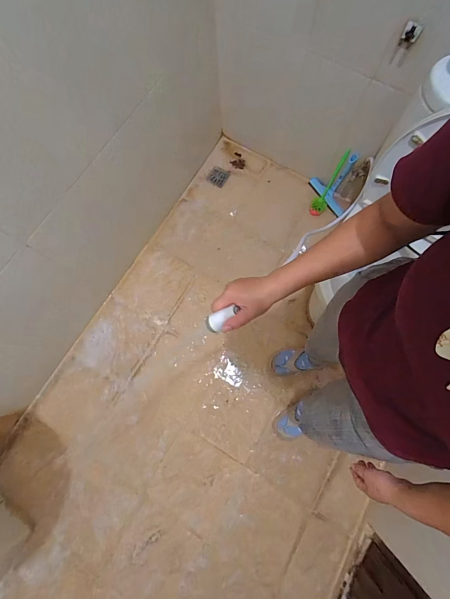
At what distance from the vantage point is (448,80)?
0.688m

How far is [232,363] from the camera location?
1297mm

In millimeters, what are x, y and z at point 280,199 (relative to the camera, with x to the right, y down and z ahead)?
(283, -501, 1441)

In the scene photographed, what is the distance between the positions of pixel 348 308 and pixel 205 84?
114.5cm

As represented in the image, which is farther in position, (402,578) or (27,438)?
(27,438)

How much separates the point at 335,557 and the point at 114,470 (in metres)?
0.872

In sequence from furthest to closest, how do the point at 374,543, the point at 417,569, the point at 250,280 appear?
the point at 374,543
the point at 417,569
the point at 250,280

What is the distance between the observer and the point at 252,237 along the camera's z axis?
1.420 metres

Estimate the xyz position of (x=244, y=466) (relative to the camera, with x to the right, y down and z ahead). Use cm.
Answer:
(8.5, 65.0, 119.9)

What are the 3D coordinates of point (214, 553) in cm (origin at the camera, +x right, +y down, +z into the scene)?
(-3.2, 92.3, 113.9)

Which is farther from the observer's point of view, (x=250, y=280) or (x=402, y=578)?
(x=402, y=578)

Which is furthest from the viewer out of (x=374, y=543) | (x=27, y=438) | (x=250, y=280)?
(x=27, y=438)

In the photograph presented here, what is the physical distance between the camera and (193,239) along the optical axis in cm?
142.3

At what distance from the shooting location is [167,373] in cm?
129.5

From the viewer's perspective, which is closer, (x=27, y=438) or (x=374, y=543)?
(x=374, y=543)

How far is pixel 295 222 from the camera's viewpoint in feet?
4.647

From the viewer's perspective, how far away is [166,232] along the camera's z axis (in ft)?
4.741

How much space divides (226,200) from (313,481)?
4.168 feet

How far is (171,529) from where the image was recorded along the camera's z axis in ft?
3.814

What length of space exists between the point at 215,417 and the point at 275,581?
0.587 m

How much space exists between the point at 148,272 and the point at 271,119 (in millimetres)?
883

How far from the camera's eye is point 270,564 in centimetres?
112.7

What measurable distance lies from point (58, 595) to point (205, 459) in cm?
67.1
